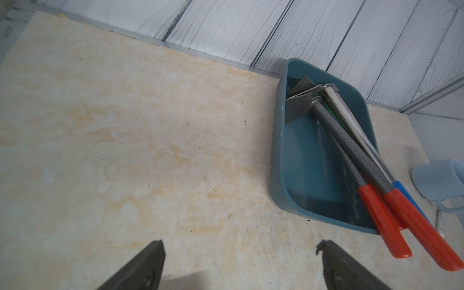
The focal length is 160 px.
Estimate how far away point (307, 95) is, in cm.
34.7
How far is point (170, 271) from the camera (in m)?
0.221
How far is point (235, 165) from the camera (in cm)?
31.1
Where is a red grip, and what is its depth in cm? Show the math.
Location: (384, 220)
Endpoints: (376, 226), (392, 218)
Apparent size = √((392 - 376)² + (226 - 218)²) = 18 px
Physical size ≈ 2.8 cm
Distance from the camera = focal length × physical size / apparent size = 160 × 2.8 / 18 = 24.9 cm
